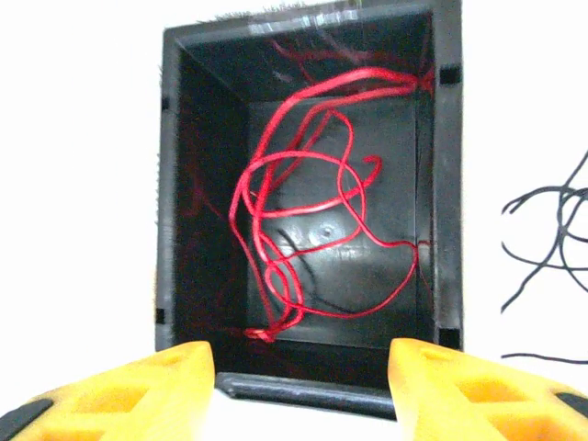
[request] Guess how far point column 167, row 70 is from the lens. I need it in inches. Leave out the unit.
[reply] 6.0
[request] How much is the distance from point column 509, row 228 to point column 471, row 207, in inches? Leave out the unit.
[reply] 0.8
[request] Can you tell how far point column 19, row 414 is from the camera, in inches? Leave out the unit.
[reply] 2.4
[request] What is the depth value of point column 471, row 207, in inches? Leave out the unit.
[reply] 7.4
